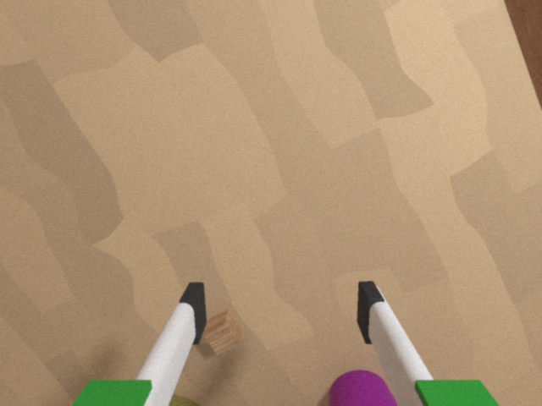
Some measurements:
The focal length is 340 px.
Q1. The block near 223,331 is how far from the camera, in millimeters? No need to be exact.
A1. 295 millimeters.

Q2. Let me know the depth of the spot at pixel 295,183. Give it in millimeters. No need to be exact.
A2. 285 millimeters.

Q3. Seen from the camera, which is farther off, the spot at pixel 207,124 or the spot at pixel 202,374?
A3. The spot at pixel 202,374.

